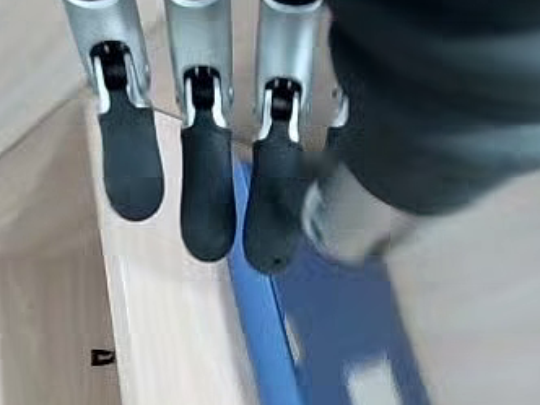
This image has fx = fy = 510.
Input: Pixel (514, 304) or pixel (52, 365), farther from camera?
a) pixel (52, 365) b) pixel (514, 304)
Output: a) pixel (52, 365)
Input: Pixel (524, 249) or pixel (511, 88), farther from camera?
a) pixel (524, 249) b) pixel (511, 88)
Output: a) pixel (524, 249)
Input: Pixel (121, 34) or pixel (522, 220), farther from camera?
a) pixel (121, 34) b) pixel (522, 220)
Output: b) pixel (522, 220)
Input: How far does the camera sit from pixel (316, 161)?
a) 6.1 inches b) 4.3 inches
Output: b) 4.3 inches
Input: Estimate the real-world distance between pixel (514, 304) and pixel (522, 220).
a) 2.1 inches b) 3.2 inches
Output: b) 3.2 inches
Input: Please estimate how far pixel (121, 34) lies from pixel (524, 249).
a) 5.7 inches b) 10.4 inches c) 34.6 inches d) 19.0 inches
Output: d) 19.0 inches
Input: Measure how far pixel (511, 88) and pixel (316, 161) are from each other.
a) 2.0 inches b) 2.9 inches
Output: a) 2.0 inches
